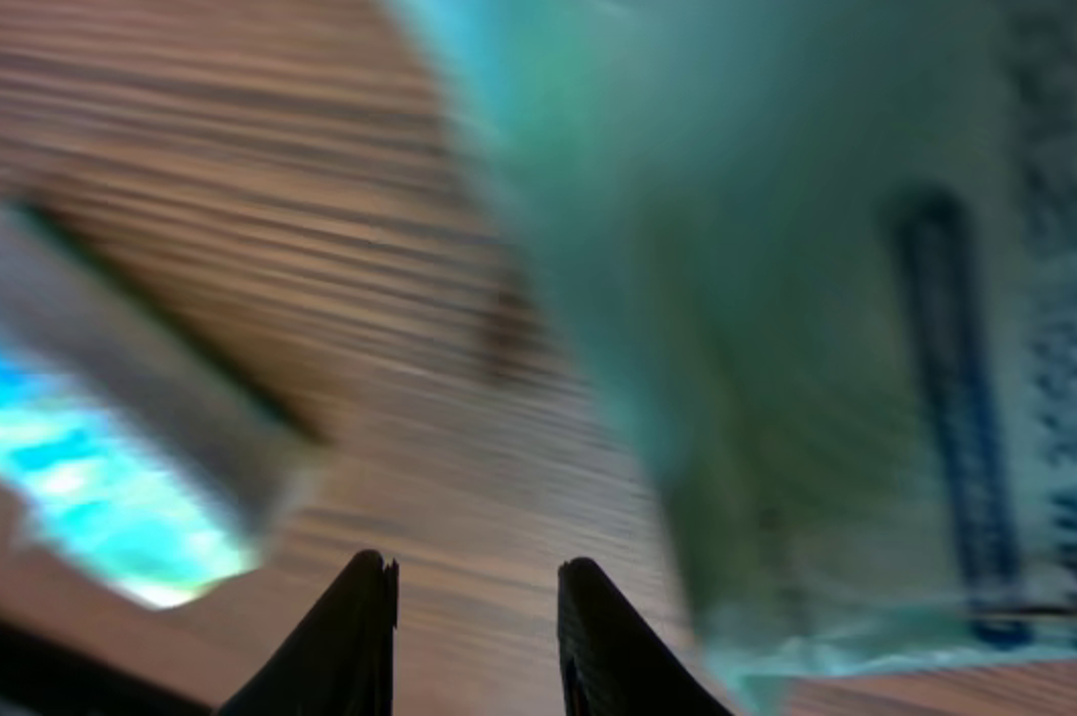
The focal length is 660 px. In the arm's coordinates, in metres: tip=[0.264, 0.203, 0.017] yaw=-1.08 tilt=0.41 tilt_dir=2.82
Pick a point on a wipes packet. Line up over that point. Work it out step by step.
Wipes packet: at (809, 175)
Where the gripper would land: (536, 463)
Offset right in the picture ~ 0.027 m
Offset up in the picture ~ 0.057 m
Picture right, in the arm's axes = (cos(yaw), sin(yaw)) = (cos(-1.08), sin(-1.08)) = (0.471, -0.882)
Picture up, in the arm's axes = (-sin(yaw), cos(yaw)) = (0.882, 0.471)
Move = offset right * picture right + offset up * picture up = 0.027 * (0.471, -0.882) + 0.057 * (0.882, 0.471) = (0.063, 0.003) m
Goal = tip + move = (0.264, 0.203) + (0.063, 0.003) = (0.327, 0.206) m
Distance to move = sqrt(0.063**2 + 0.003**2) = 0.063 m
Lined up before moving (within 0.02 m)? 0.063 >= 0.02, so no
